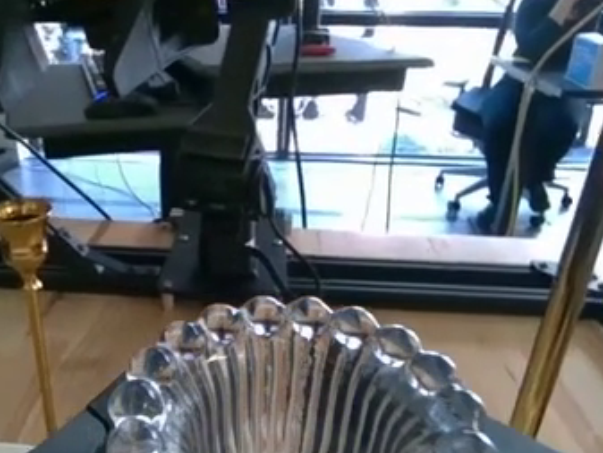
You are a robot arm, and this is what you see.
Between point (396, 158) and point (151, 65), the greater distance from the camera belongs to point (396, 158).
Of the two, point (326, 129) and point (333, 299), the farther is point (326, 129).
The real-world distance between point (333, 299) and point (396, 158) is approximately 3249 mm.
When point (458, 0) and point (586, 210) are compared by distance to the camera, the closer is point (586, 210).
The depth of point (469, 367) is 517 mm.
